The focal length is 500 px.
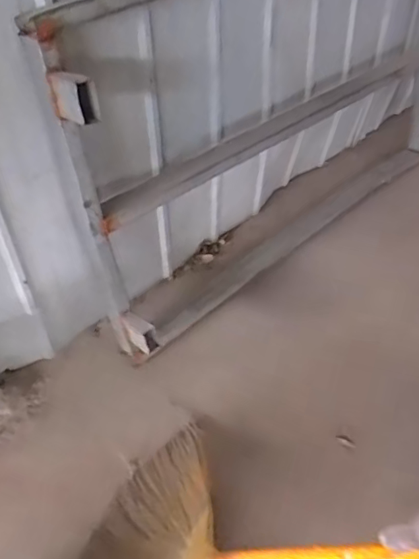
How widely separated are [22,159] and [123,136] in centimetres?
27.8

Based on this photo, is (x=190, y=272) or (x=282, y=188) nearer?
(x=190, y=272)

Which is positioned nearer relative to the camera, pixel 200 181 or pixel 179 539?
pixel 179 539

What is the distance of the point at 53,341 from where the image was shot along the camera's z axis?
56.50 inches

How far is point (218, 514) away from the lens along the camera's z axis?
3.715 ft

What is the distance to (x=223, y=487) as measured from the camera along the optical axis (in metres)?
1.16

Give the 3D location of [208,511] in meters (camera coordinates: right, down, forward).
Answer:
(-0.001, 0.453, 1.013)

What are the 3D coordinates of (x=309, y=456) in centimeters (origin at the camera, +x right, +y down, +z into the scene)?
(24.4, 42.8, 124.2)

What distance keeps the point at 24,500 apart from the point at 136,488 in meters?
0.27

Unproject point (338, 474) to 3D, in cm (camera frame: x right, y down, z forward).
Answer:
(31.0, 46.2, 121.9)

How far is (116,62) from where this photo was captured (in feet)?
3.62

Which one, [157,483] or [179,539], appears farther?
[157,483]

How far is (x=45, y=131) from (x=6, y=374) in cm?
71.1

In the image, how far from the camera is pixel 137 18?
105.5 cm

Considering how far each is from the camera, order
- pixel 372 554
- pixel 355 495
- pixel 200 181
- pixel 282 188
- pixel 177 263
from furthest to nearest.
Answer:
pixel 282 188 > pixel 177 263 > pixel 200 181 > pixel 355 495 > pixel 372 554

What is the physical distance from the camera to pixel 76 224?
1.22 metres

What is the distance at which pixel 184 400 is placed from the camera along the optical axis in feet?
4.34

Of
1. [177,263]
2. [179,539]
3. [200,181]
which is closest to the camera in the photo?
[179,539]

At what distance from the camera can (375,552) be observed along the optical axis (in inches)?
22.85

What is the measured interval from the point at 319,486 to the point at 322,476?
0.03 meters

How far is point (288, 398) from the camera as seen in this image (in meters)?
1.31

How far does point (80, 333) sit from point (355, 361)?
0.79 m

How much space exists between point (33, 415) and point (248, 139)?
1.00 m
